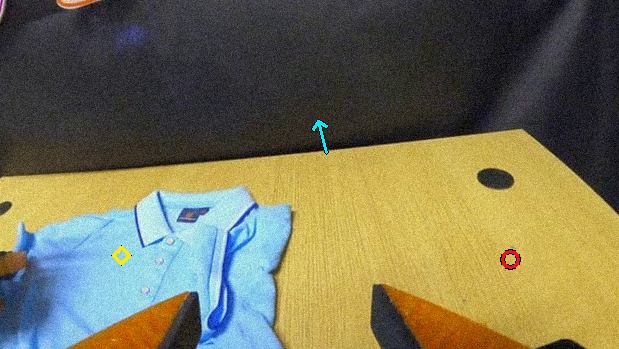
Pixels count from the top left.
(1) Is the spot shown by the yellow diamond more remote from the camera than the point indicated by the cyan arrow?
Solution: No
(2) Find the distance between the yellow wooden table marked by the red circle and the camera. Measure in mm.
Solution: Around 321 mm
